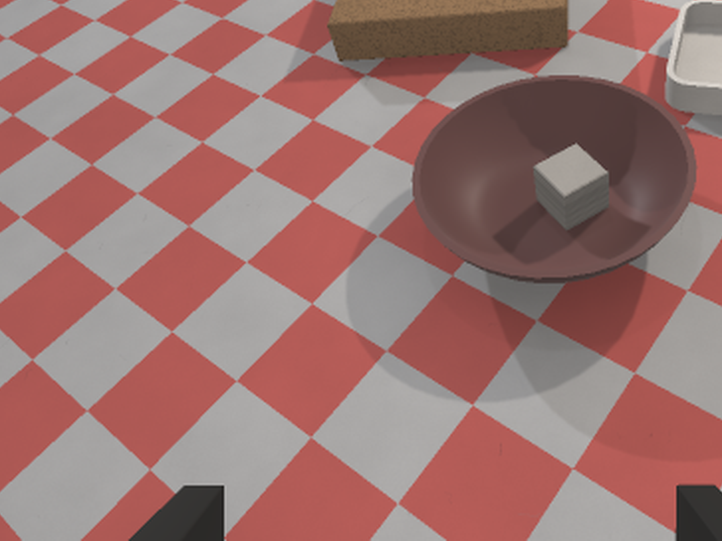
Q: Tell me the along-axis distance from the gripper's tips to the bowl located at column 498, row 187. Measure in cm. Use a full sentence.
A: Moving straight along its axis, the tool tip reaches the level of the bowl located at column 498, row 187 after 19.9 cm.
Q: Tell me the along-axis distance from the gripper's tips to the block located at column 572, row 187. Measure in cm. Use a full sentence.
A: Moving straight along its axis, the tool tip reaches the level of the block located at column 572, row 187 after 16.4 cm.
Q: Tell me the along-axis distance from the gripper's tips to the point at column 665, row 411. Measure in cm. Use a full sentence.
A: Moving straight along its axis, the tool tip reaches the level of the point at column 665, row 411 after 12.5 cm.
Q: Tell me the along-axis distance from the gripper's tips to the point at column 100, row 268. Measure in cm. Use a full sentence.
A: Moving straight along its axis, the tool tip reaches the level of the point at column 100, row 268 after 20.8 cm.
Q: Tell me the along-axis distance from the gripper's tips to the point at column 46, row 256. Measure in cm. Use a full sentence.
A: Moving straight along its axis, the tool tip reaches the level of the point at column 46, row 256 after 21.8 cm.
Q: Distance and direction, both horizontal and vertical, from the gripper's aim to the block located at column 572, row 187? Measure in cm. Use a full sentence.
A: The sideways and vertical offset from the gripper's axis to the block located at column 572, row 187 is 4.5 cm to the right and 5.3 cm up.
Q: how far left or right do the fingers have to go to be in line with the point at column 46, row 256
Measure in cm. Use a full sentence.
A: Compared with the fingertips, the point at column 46, row 256 sits off to the side by 17.9 cm to the left.
